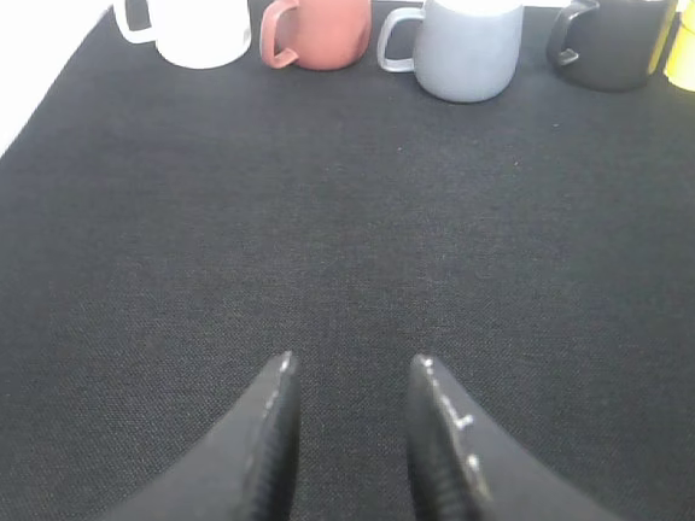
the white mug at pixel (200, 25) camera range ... 52.4 cm
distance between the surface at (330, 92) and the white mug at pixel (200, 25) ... 13.0 cm
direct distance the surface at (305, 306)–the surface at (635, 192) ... 26.1 cm
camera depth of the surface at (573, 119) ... 50.1 cm
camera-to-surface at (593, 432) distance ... 31.4 cm
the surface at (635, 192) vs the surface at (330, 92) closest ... the surface at (635, 192)
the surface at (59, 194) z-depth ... 42.5 cm
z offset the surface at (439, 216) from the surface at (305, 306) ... 5.5 cm
